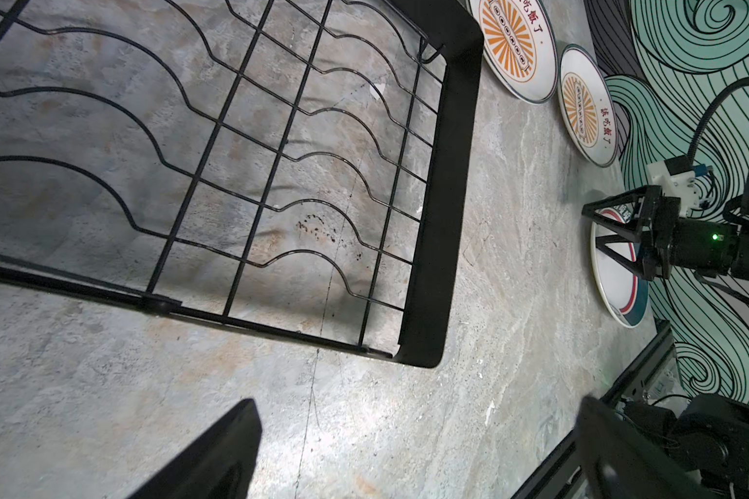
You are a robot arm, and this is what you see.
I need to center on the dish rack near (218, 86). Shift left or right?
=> I'm going with left.
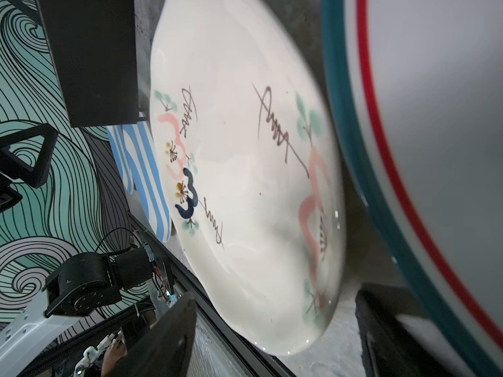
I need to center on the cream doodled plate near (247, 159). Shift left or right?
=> I'm going with left.
